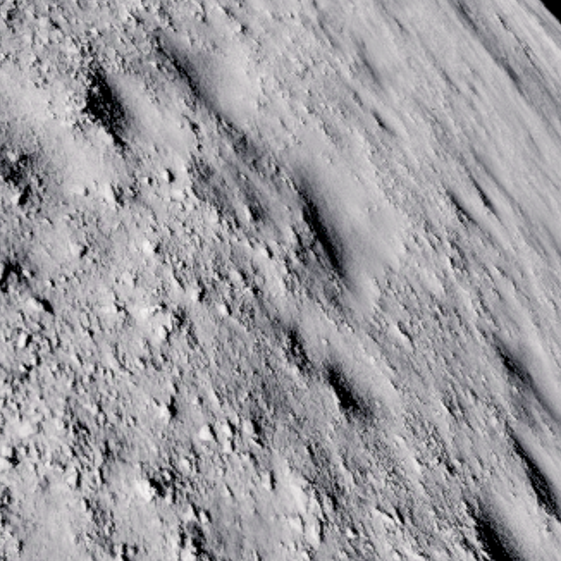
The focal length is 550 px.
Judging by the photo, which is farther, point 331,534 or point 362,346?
point 362,346

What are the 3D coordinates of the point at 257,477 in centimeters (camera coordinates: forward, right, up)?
(266, -13, -89)

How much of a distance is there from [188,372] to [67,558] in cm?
98

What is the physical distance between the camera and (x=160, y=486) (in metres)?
2.27

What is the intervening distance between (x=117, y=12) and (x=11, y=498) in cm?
361

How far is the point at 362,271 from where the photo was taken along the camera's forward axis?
452 cm

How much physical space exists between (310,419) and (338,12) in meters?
6.64

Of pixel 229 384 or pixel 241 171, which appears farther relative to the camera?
pixel 241 171

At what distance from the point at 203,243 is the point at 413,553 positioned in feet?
6.48

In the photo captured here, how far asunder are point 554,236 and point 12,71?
8562mm

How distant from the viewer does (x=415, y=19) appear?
10750 millimetres

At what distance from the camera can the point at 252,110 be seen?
466cm

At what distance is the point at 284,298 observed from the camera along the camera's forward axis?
3572 millimetres

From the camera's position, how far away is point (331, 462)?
309cm

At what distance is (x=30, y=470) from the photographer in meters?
1.91

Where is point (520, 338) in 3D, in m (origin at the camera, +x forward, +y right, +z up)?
(6.02, 2.30, -0.52)

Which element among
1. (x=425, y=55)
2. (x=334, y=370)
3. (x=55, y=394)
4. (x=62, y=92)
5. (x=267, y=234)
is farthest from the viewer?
(x=425, y=55)

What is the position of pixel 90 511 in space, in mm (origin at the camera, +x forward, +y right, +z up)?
(2003, -699, -831)

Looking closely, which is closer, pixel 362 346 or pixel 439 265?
pixel 362 346

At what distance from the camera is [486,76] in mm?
12320

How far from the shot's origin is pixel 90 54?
347 cm

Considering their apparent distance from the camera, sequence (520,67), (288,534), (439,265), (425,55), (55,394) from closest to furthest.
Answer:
(55,394)
(288,534)
(439,265)
(425,55)
(520,67)

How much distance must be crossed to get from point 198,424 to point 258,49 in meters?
4.11
